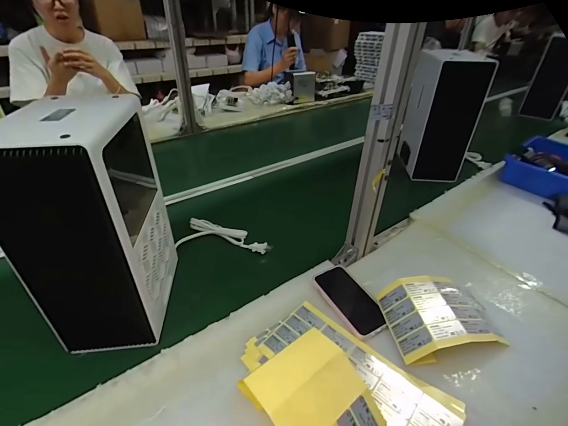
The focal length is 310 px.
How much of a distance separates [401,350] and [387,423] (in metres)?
0.109

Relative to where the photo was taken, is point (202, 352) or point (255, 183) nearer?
point (202, 352)

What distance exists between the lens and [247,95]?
4.973 feet

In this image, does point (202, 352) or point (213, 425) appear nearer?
point (213, 425)

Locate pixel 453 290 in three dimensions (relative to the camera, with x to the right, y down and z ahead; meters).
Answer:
(0.292, 0.134, 0.538)

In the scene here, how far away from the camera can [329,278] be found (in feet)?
2.619

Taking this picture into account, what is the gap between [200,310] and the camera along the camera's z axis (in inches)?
24.89

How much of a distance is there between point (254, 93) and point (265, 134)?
36.0 centimetres

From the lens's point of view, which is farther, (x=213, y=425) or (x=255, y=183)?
(x=255, y=183)

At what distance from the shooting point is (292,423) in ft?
1.212

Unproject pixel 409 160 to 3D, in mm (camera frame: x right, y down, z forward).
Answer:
(403, -168, 1007)

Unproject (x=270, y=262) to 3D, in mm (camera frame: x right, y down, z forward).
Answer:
(-29, 105, 668)

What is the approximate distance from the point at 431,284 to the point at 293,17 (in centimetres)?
171.8

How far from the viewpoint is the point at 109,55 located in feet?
4.564

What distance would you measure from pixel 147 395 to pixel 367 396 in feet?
0.982

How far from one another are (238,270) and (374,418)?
1.214 ft

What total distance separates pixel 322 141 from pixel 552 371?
1.357 meters

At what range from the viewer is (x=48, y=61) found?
1.082 metres

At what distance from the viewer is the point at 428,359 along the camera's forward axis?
501 mm

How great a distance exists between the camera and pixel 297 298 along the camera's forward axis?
1.882ft

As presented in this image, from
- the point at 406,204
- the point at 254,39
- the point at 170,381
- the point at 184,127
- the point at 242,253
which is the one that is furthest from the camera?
the point at 254,39

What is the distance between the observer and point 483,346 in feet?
1.627

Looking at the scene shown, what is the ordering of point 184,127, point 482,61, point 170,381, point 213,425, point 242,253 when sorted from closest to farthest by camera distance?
point 213,425 < point 170,381 < point 242,253 < point 482,61 < point 184,127
